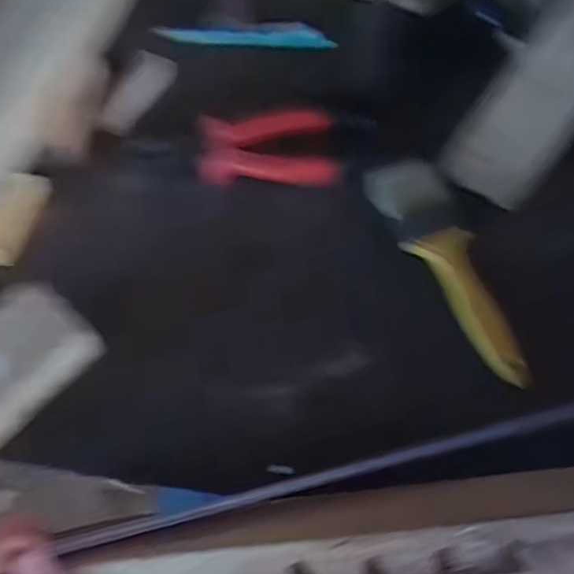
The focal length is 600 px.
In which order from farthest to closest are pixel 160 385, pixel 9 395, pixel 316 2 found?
1. pixel 316 2
2. pixel 160 385
3. pixel 9 395

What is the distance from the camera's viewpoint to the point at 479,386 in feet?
1.285

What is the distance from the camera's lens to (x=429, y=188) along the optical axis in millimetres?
440

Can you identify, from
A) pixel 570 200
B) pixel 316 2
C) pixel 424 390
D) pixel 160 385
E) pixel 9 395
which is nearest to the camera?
pixel 9 395

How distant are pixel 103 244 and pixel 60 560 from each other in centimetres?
19.2

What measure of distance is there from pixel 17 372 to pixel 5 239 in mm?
111

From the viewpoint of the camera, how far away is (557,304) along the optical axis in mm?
609

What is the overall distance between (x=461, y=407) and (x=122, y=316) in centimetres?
23.7

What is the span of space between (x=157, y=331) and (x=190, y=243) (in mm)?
61

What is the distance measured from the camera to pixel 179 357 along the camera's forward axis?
38.5 centimetres

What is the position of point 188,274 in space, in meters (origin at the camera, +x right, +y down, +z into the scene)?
(-0.064, -0.007, 0.392)

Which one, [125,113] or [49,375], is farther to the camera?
[125,113]

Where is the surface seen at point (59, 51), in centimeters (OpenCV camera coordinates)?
(-16.4, -16.9, 44.9)

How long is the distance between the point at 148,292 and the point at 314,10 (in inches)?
10.68

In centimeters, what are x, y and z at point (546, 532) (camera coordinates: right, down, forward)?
(13.1, 12.4, 29.1)

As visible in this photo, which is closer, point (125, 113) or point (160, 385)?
point (160, 385)

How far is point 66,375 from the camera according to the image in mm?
355

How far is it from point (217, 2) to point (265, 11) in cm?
4.5

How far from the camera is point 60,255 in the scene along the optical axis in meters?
0.391

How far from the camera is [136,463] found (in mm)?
370

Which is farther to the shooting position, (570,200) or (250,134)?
(570,200)

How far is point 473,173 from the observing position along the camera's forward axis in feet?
1.424

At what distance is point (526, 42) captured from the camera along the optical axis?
471 millimetres
